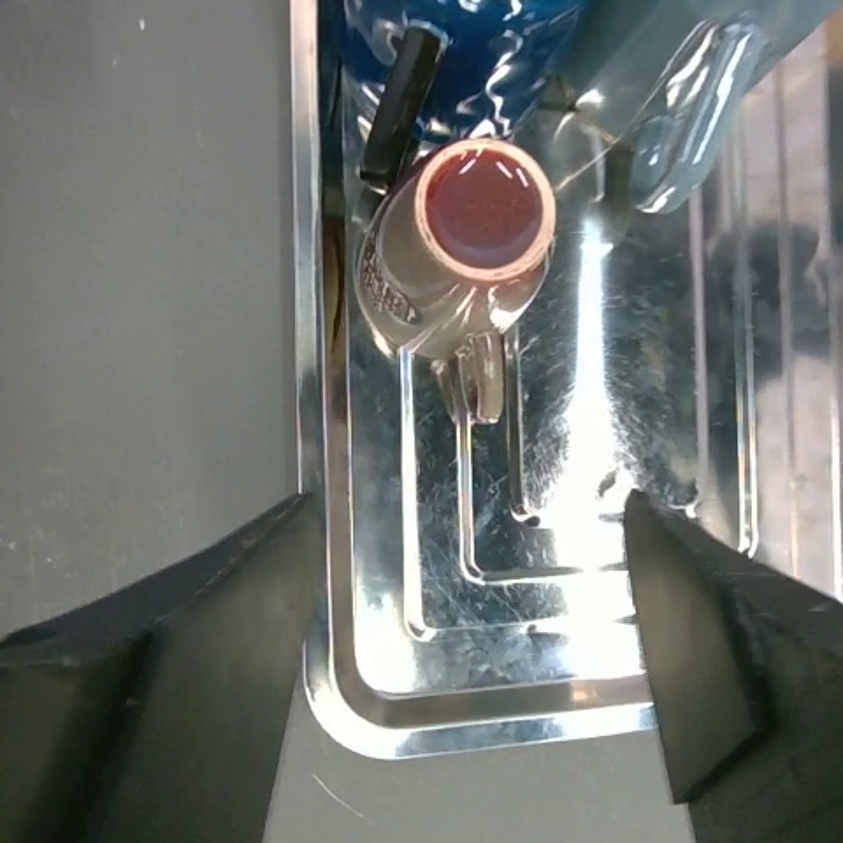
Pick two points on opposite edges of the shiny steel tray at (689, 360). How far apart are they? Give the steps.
Real size: about 26.0 cm
Edge pixels: (572, 116), (607, 733)
Size in pixels = sqrt((607 - 572)^2 + (733 - 116)^2) = 618 px
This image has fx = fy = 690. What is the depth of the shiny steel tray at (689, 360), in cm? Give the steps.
Distance = focal length * real size / size in pixels = 690 * 26.0 / 618 = 29.0 cm
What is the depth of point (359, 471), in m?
0.27
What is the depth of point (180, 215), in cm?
26.1
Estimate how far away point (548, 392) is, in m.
0.29
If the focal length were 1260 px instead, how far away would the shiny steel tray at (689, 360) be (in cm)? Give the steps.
Distance = focal length * real size / size in pixels = 1260 * 26.0 / 618 = 53.0 cm
